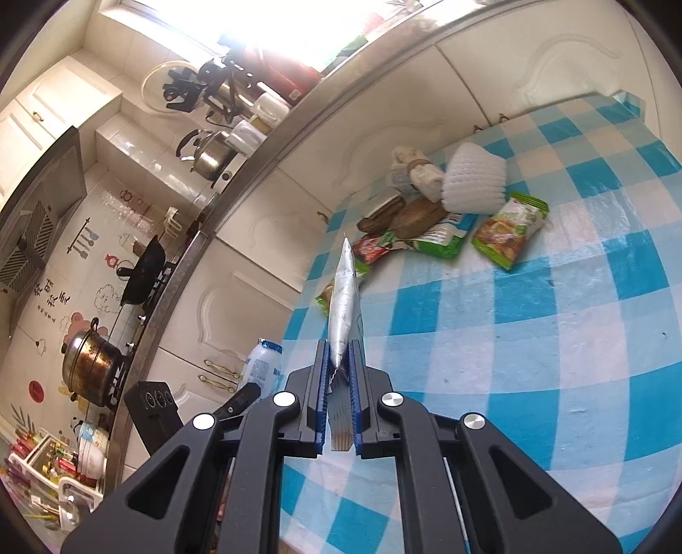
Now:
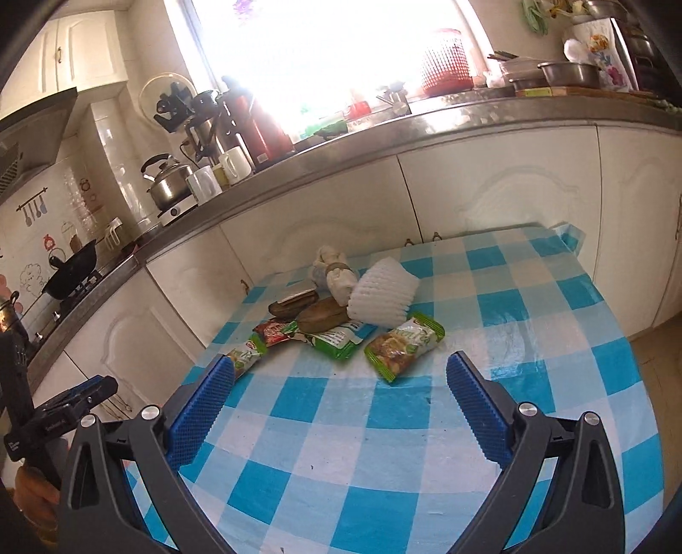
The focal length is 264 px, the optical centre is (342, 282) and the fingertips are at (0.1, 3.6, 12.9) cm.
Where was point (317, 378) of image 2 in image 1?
[430, 283]
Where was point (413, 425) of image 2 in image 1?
[541, 313]
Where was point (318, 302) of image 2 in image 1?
[407, 206]
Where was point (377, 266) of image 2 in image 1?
[460, 153]
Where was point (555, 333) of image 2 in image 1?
[650, 201]
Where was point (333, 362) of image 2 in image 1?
[442, 261]
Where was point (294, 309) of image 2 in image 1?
[384, 219]
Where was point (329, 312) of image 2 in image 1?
[423, 212]
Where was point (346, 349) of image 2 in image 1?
[452, 244]
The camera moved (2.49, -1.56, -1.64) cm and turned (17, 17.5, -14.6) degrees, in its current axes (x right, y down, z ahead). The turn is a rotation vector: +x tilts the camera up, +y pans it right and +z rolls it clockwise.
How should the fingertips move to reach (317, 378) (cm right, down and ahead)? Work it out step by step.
Match in image 1: (430, 283)
Lens distortion: too large to triangulate
Depth by eye: about 27.9 cm
Right of the camera: about -2.8 cm
Down from the camera: about 10.7 cm
From the fingertips = (right, down, depth) - fingertips = (-2.8, 10.7, 27.9) - (0.1, 3.6, 12.9) = (-2.9, 7.1, 15.0) cm
If I closed now, would that point be between the fingertips? no
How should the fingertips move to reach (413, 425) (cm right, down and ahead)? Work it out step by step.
Match in image 1: (541, 313)
Lens distortion: too large to triangulate
Depth by eye: about 19.3 cm
Right of the camera: about 6.0 cm
Down from the camera: about 12.1 cm
From the fingertips = (right, down, depth) - fingertips = (6.0, 12.1, 19.3) - (0.1, 3.6, 12.9) = (5.9, 8.5, 6.4) cm
If I closed now, would that point be between the fingertips? no
